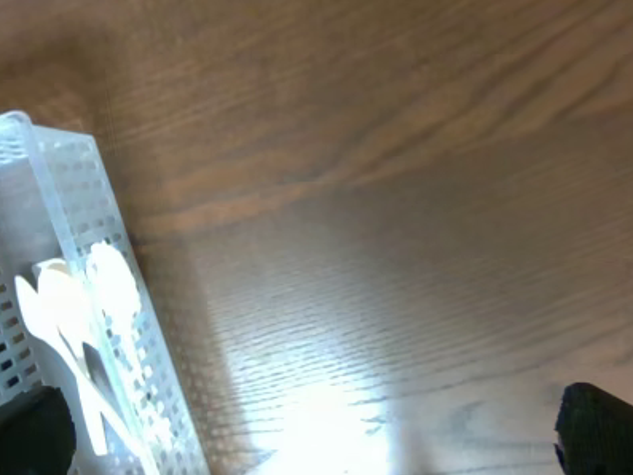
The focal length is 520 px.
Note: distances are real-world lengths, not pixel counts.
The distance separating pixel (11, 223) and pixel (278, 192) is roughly 0.209 metres.
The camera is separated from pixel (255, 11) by 0.351 metres.
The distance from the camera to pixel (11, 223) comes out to 0.391 metres.
